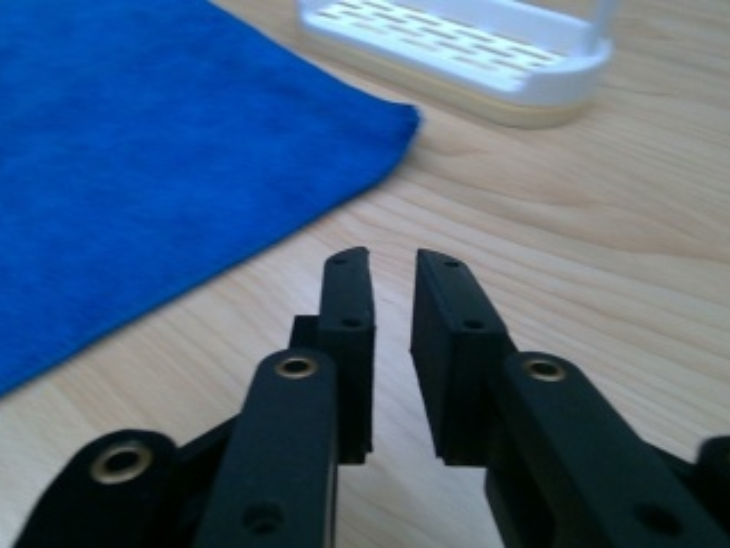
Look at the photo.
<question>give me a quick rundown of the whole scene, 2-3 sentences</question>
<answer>A black two-finger gripper reaches in from the bottom over a light wood-grain surface. A blue cloth lies flat at the upper left, and a white slotted rack or tray with a cream-colored base sits near the top right, partly cut off by the frame. Nothing is held between the fingers.</answer>
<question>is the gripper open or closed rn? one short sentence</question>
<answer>The gripper is partly open, with a gap between its fingers.</answer>
<question>Which object has the greater depth, the cloth seen at [39, 195] or the white tray seen at [459, 44]?</question>
<answer>the white tray</answer>
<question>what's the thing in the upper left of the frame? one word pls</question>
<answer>Cloth</answer>
